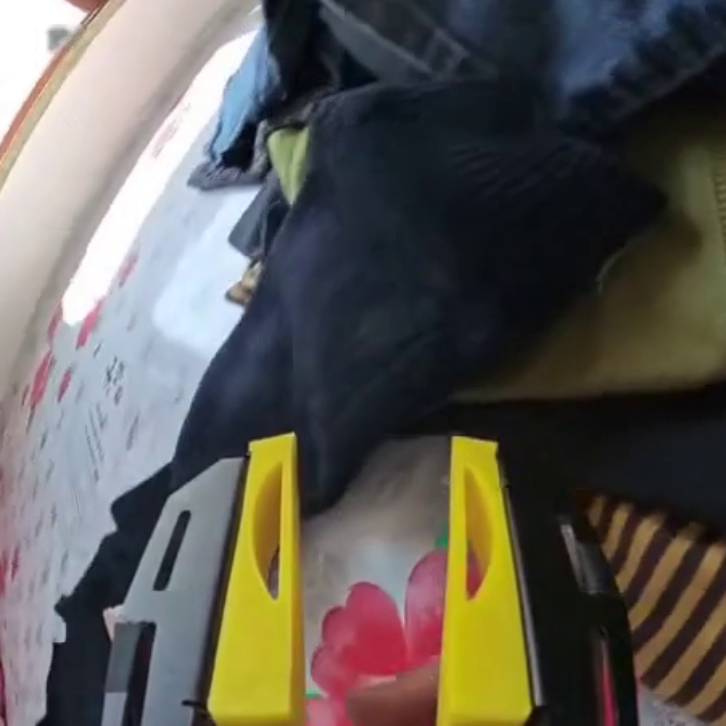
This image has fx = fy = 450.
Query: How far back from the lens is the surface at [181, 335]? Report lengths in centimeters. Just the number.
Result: 56.6
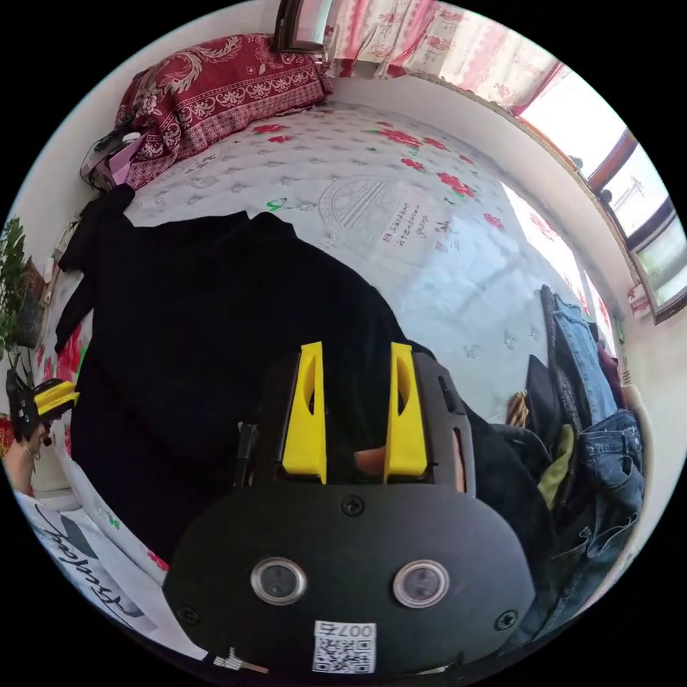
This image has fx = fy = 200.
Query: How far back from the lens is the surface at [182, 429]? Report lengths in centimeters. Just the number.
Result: 19.2
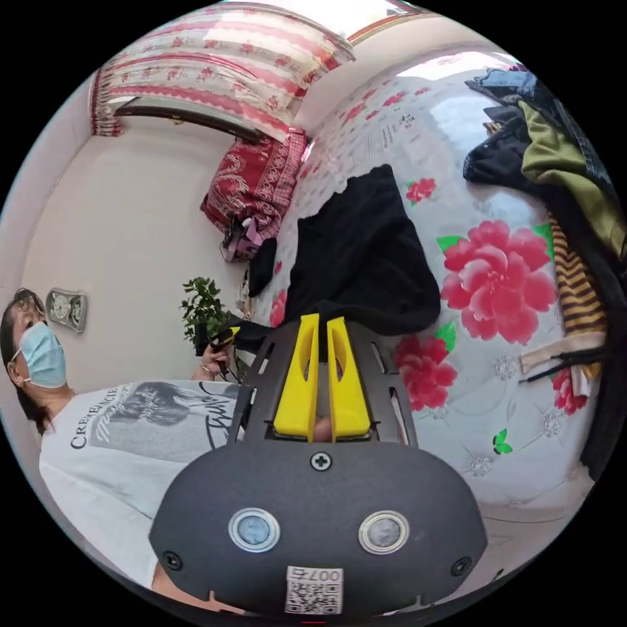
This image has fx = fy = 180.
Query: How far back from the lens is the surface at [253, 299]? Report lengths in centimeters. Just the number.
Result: 124.2
